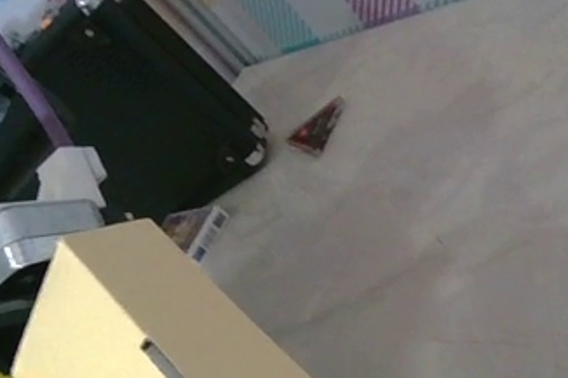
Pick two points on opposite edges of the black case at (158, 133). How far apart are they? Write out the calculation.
Physical size ≈ 21.0 cm
Edges: (46, 21), (220, 195)
Apparent size = √((220 - 46)² + (195 - 21)²) = 246 px
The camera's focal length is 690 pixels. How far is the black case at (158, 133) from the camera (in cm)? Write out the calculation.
Depth = focal length · physical size / apparent size = 690 · 21.0 / 246 = 58.9 cm
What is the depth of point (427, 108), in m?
0.526
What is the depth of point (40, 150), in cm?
32.1
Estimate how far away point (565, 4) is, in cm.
49.3
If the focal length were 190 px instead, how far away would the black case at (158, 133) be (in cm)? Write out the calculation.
Depth = focal length · physical size / apparent size = 190 · 21.0 / 246 = 16.2 cm
